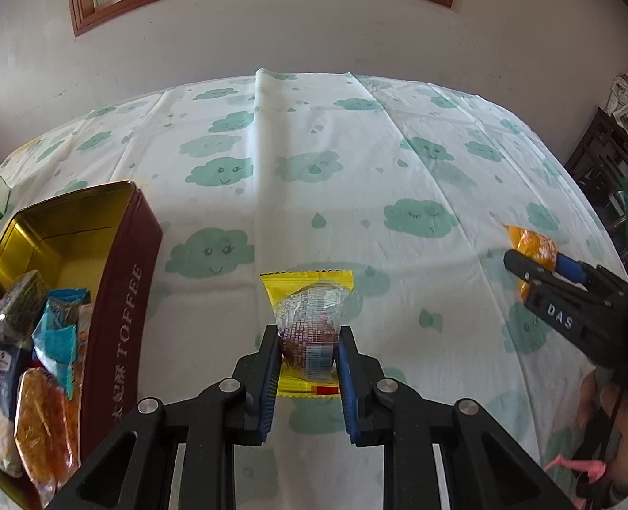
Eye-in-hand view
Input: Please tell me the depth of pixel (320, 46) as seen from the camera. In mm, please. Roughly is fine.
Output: 829mm.
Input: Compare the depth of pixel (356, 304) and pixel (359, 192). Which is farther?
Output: Pixel (359, 192) is further away.
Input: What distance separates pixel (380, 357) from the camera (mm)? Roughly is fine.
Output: 150mm or so.
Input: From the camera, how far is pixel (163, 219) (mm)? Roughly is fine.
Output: Approximately 200mm.
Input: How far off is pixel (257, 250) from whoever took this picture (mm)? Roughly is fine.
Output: Pixel (257, 250) sits about 187mm away.
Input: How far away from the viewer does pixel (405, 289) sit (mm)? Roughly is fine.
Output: It's 176mm away.
